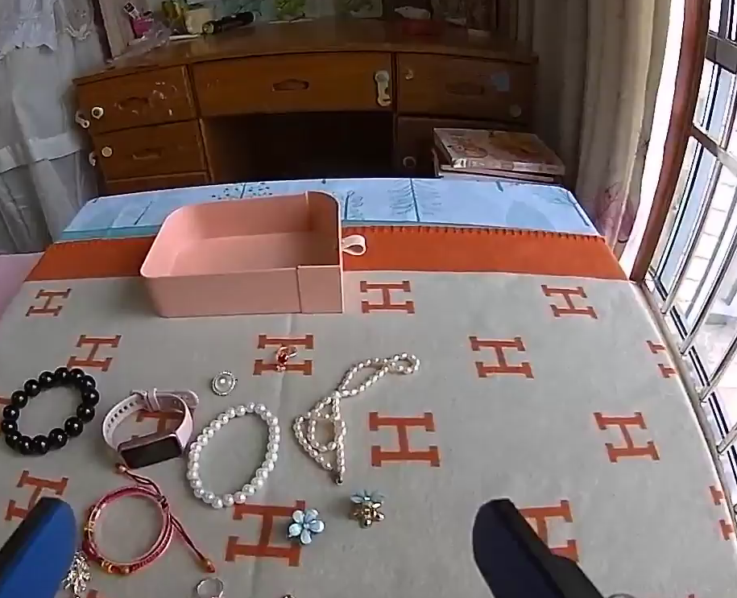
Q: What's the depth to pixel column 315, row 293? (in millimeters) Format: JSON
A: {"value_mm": 408}
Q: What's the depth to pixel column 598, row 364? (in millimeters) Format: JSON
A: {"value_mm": 381}
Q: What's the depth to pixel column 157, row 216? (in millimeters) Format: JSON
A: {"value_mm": 563}
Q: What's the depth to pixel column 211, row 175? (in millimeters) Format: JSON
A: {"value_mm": 1284}
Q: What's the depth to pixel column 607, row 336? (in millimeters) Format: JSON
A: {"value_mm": 406}
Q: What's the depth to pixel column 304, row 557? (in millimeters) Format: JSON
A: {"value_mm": 258}
